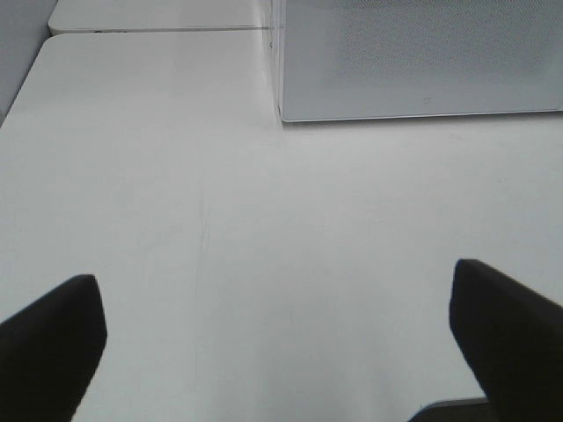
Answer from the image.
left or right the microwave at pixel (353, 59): right
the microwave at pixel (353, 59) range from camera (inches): 19.4
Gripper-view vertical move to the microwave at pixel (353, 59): up
